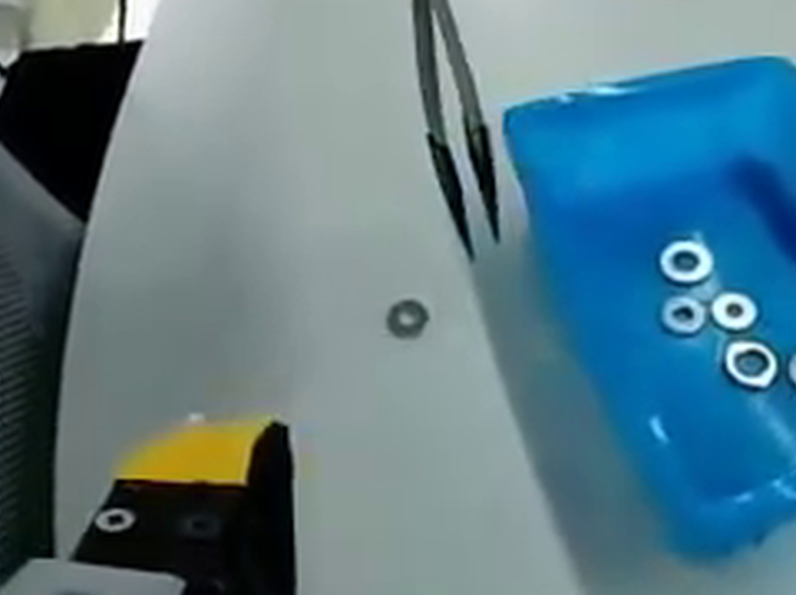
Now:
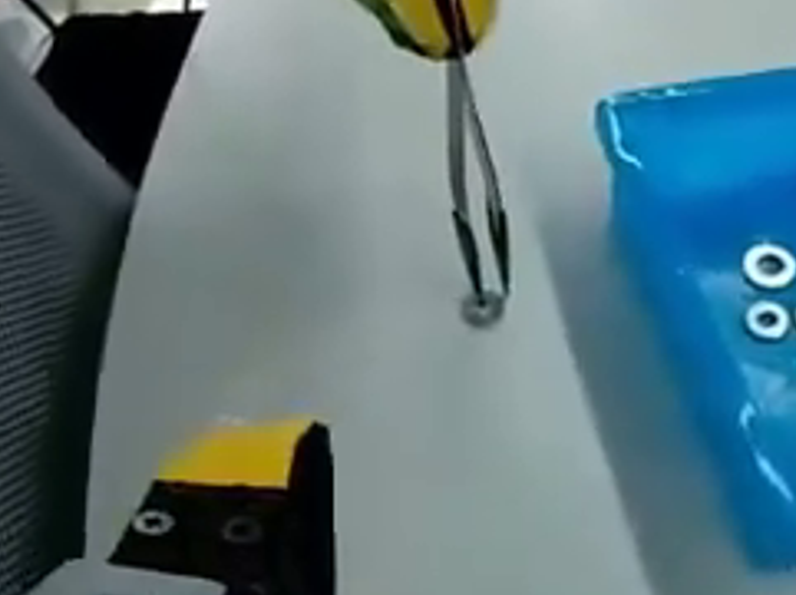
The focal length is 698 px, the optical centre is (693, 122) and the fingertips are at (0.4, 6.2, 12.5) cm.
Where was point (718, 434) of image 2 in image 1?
[635, 427]
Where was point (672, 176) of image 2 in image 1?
[582, 180]
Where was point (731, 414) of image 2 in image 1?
[647, 408]
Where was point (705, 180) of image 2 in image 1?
[616, 181]
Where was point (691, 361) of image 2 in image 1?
[608, 358]
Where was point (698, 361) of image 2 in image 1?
[614, 358]
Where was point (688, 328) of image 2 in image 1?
[604, 327]
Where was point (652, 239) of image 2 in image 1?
[565, 242]
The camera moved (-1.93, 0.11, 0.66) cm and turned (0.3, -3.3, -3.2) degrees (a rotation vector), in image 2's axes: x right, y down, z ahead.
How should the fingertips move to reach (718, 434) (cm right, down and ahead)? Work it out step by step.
In image 1: (635, 427)
Lens distortion: too large to triangulate
Depth ≈ 18.6 cm
Right of the camera ≈ 0.7 cm
Down from the camera ≈ 8.9 cm
Offset = (right, down, depth) - fingertips = (0.7, 8.9, 18.6) - (0.4, 6.2, 12.5) = (0.3, 2.7, 6.1) cm
Would closing now pinch that exact spot? no
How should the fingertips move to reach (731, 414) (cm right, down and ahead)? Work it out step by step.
In image 1: (647, 408)
Lens distortion: too large to triangulate
Depth ≈ 16.2 cm
Right of the camera ≈ 1.0 cm
Down from the camera ≈ 7.2 cm
Offset = (right, down, depth) - fingertips = (1.0, 7.2, 16.2) - (0.4, 6.2, 12.5) = (0.6, 1.0, 3.7) cm
Would closing now pinch that exact spot? no
